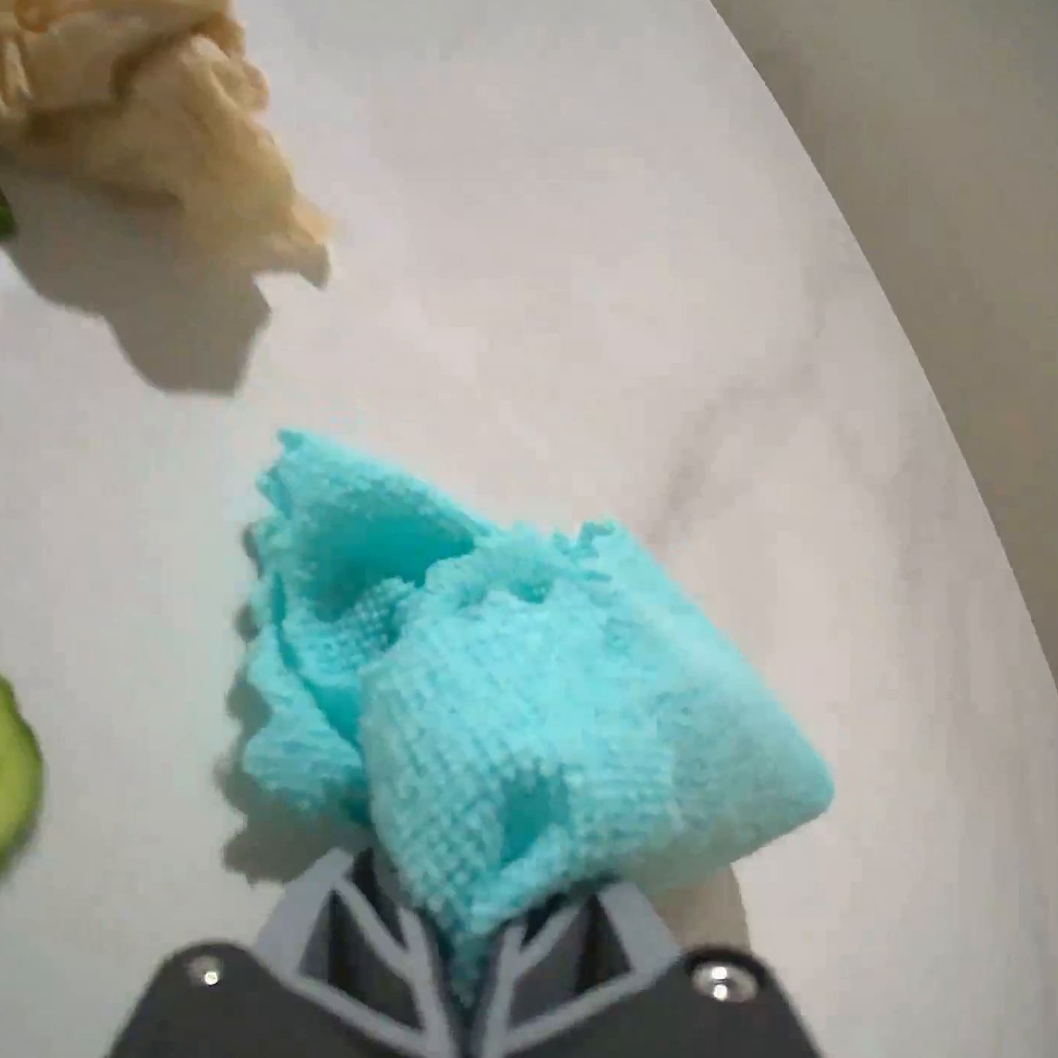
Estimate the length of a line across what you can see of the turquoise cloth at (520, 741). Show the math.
True span ≈ 8.2 cm
Edges: (267, 471), (659, 889)
Apparent span = √((659 - 267)² + (889 - 471)²) = 573 px
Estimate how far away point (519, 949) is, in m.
0.08
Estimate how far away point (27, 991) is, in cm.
7.8
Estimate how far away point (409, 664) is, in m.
0.09
